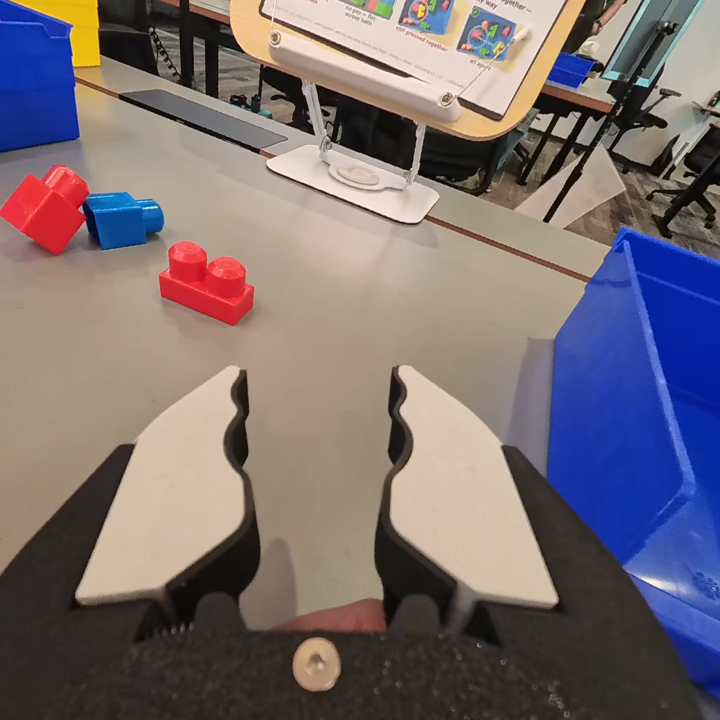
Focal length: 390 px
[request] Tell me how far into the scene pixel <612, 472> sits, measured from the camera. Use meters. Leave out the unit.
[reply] 0.181
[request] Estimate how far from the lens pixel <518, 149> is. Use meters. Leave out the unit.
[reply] 4.384
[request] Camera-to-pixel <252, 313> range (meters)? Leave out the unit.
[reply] 0.303
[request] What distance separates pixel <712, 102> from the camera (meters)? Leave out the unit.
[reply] 5.201
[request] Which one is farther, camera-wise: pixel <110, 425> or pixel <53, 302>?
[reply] pixel <53, 302>
